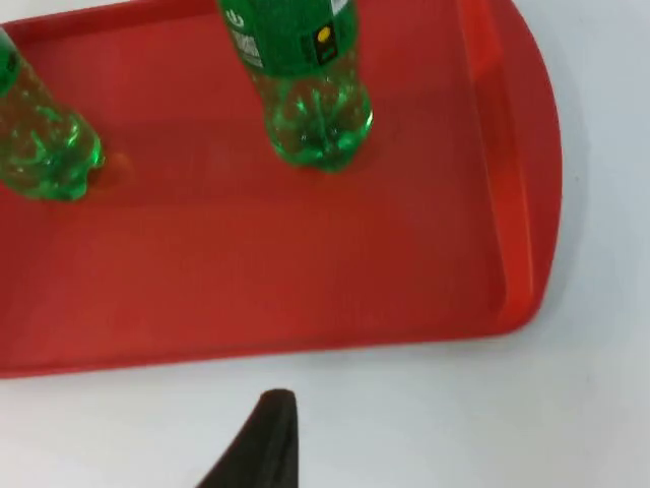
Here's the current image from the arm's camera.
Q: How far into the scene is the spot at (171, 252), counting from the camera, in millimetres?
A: approx. 365 millimetres
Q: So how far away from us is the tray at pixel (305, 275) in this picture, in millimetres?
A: approx. 347 millimetres
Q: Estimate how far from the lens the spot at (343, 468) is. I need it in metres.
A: approx. 0.309 metres
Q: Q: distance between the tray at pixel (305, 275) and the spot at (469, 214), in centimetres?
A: approx. 9.8 centimetres
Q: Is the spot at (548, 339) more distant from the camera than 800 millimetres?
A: no
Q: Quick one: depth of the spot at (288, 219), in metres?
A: approx. 0.361 metres
